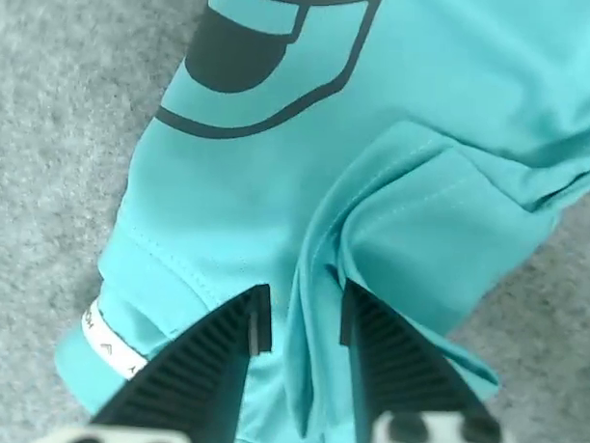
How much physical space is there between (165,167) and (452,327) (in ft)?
0.36

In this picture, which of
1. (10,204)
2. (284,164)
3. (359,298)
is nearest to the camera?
(359,298)

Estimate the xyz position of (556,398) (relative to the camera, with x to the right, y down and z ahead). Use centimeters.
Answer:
(10.6, 7.2, 17.6)

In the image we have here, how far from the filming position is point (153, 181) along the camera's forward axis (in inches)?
5.55

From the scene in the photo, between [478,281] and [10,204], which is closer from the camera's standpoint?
[478,281]

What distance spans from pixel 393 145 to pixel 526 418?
0.430ft

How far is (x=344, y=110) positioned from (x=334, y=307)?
0.208 feet

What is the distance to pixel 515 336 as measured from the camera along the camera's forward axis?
171 millimetres

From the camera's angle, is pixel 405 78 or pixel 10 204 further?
pixel 10 204

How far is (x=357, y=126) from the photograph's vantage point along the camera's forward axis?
0.14 meters

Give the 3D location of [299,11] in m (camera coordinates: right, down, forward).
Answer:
(0.001, -0.063, 0.132)

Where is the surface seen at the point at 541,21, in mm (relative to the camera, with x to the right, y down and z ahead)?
(72, -58, 127)

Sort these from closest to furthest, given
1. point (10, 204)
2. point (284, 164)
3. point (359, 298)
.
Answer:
point (359, 298) → point (284, 164) → point (10, 204)

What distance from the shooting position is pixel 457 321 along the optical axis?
0.15 meters

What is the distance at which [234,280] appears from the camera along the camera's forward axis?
0.473ft

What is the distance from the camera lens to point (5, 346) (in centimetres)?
20.0

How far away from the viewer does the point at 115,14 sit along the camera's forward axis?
0.15 metres

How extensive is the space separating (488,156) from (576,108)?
0.03m

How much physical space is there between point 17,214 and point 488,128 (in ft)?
0.60

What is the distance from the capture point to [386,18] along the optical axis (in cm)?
13.1

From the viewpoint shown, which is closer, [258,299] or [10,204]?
[258,299]

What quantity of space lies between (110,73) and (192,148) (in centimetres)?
4.9

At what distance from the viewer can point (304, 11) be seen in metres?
0.13
